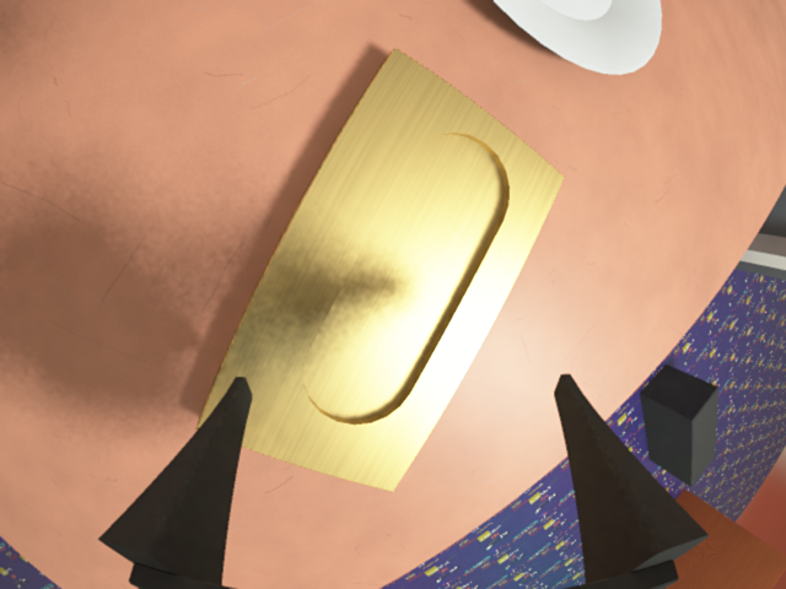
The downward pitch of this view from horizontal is 68°.
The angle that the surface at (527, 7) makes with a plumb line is 74°.
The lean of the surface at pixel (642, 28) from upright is 75°.
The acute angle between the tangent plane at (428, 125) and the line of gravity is 90°.
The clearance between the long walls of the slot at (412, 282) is 4 cm.
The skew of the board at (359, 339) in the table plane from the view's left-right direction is 60°.
